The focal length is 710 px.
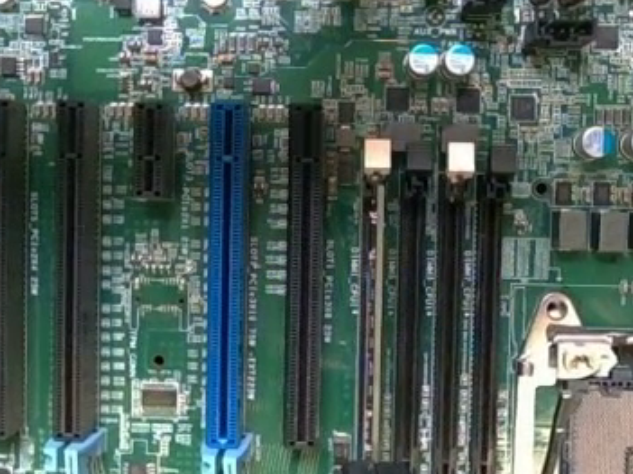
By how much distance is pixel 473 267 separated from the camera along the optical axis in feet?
0.624

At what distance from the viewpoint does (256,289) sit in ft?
0.637

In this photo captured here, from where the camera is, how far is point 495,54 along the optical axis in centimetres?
18.9

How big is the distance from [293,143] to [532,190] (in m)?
0.065

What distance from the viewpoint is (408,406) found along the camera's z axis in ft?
0.630

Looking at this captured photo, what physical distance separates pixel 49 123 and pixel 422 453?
0.445ft

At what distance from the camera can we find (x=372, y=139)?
0.626 ft

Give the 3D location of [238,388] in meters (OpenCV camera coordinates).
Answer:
(-0.021, 0.040, 0.189)

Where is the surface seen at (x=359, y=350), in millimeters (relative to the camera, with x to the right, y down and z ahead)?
(12, 31, 193)

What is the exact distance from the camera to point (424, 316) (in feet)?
0.628

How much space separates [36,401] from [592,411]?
151 millimetres

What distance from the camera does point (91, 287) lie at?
0.191 metres

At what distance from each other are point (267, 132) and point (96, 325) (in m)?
0.071

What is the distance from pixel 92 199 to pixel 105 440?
0.067 metres

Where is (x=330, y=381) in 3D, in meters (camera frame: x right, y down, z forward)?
(0.004, 0.039, 0.194)

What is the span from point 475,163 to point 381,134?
0.085 feet

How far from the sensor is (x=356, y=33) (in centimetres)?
19.0

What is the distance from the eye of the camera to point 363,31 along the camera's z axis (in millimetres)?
190
